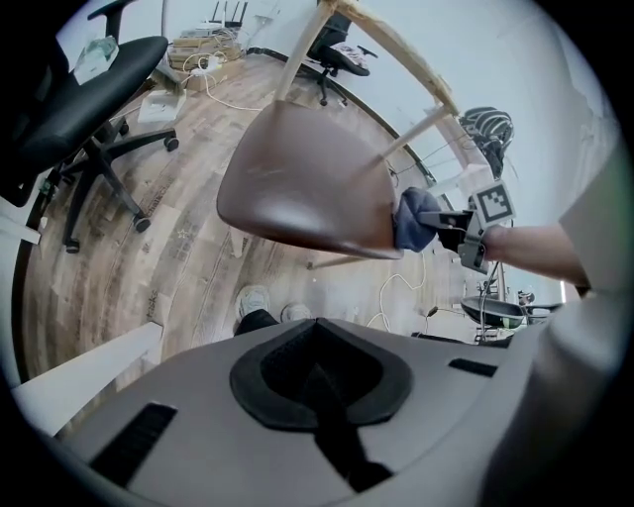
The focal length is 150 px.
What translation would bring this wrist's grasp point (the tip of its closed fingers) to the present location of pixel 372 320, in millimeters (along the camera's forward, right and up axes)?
(686, 328, -356)

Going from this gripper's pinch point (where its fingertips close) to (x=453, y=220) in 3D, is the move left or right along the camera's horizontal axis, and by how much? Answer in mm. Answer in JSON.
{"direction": "right", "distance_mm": 249}

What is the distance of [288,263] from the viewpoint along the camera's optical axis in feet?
2.059

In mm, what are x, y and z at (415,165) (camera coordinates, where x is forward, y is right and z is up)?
(1822, 1497, 1262)

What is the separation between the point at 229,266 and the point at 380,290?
32.72 inches

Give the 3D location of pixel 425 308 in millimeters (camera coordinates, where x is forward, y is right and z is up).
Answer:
(1140, 1005, -534)

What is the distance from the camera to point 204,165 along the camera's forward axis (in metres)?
0.519

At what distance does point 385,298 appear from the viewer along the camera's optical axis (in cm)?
88.0

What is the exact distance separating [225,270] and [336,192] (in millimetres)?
478

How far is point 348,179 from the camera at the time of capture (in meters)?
0.284

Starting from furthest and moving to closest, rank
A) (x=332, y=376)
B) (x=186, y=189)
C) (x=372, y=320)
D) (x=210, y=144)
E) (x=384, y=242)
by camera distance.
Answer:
(x=372, y=320), (x=210, y=144), (x=186, y=189), (x=384, y=242), (x=332, y=376)

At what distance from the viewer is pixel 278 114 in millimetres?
238

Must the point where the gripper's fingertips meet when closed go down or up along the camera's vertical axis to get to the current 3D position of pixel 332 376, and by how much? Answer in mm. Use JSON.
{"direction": "down", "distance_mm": 30}

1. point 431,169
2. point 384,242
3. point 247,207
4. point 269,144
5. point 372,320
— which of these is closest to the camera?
point 247,207

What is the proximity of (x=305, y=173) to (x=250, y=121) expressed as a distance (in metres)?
0.836

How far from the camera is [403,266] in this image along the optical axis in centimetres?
105.0

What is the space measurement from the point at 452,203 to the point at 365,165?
3085 millimetres

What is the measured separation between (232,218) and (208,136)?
0.772 metres

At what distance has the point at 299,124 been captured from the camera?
25.6 centimetres

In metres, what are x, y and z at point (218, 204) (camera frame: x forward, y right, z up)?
(0.164, -0.120, 0.057)

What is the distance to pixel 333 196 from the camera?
253 mm

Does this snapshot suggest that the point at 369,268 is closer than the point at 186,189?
No

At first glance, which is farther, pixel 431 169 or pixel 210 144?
pixel 431 169

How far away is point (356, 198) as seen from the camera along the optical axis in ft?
0.929

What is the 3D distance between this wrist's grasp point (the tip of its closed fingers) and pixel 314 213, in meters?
0.160

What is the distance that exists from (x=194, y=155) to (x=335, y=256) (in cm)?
82.8

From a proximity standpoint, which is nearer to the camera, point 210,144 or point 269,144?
point 269,144
